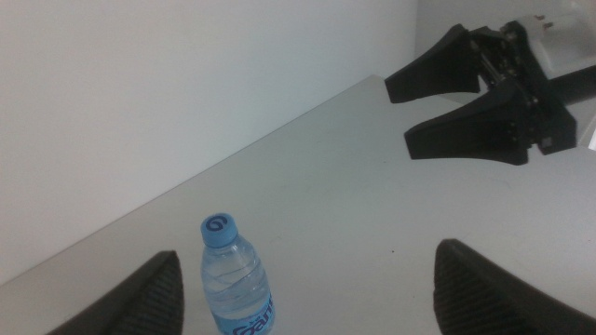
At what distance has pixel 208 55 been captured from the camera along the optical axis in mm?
617

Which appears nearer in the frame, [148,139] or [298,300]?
[298,300]

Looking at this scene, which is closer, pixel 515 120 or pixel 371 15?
pixel 515 120

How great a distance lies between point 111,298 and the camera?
0.09 metres

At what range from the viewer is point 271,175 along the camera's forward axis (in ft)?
2.28

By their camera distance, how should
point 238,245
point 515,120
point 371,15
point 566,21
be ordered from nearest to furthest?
1. point 515,120
2. point 566,21
3. point 238,245
4. point 371,15

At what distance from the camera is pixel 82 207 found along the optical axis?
23.34 inches

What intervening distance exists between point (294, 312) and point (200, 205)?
0.818 ft

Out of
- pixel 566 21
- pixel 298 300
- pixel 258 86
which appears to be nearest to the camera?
pixel 566 21

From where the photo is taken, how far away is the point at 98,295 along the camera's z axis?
54.2cm

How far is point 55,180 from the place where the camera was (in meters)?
0.55

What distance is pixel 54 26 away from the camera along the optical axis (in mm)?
469

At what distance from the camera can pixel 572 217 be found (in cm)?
55.1

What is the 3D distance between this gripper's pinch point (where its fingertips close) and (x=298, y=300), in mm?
402

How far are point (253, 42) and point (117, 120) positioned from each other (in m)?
0.24

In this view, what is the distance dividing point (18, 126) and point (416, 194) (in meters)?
0.52

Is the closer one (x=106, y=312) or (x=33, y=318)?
(x=106, y=312)

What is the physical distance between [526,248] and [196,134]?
1.605 ft

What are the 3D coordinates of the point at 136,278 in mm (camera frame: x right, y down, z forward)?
(-37, 26, 98)

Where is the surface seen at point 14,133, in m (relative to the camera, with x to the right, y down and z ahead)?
(-0.329, -0.039, 0.491)

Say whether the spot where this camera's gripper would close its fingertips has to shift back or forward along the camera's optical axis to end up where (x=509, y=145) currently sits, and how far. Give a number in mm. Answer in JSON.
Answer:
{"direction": "forward", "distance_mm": 139}

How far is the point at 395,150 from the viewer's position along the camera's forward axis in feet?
2.32

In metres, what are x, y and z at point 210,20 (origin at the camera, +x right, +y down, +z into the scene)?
(-0.122, -0.206, 0.596)

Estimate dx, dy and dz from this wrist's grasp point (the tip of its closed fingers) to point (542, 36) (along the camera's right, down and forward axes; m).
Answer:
(0.152, -0.114, 0.150)

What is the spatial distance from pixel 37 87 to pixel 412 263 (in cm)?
48.9

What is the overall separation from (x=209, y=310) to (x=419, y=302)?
9.67 inches

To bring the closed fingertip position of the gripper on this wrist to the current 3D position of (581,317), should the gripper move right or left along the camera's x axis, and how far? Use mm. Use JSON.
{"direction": "right", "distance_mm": 47}
